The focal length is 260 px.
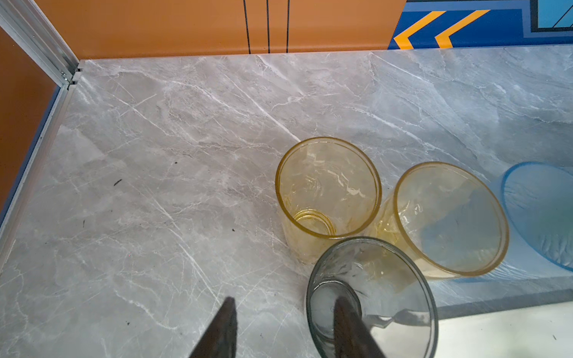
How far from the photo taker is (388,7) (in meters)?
0.43

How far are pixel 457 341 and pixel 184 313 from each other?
29.3 cm

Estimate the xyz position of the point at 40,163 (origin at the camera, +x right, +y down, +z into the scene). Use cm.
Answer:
(-35.2, -2.2, 36.5)

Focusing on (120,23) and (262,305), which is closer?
(262,305)

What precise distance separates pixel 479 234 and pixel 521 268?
0.04m

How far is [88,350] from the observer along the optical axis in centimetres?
27.2

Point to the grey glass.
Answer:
(397,290)

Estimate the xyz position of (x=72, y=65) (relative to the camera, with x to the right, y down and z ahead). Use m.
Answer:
(-0.395, -0.198, 0.464)

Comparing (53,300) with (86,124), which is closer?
(53,300)

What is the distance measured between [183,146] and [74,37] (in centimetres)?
29.4

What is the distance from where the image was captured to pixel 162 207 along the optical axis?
336 millimetres

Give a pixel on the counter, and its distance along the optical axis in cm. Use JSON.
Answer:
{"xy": [166, 121], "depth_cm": 39.4}

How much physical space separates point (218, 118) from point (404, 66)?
342 mm

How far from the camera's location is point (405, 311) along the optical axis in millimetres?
193

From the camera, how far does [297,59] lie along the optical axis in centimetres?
45.7

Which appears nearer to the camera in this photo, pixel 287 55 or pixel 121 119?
pixel 121 119

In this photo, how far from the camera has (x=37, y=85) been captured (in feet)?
1.40

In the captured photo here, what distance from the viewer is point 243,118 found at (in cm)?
39.9

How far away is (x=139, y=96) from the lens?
41.3 cm
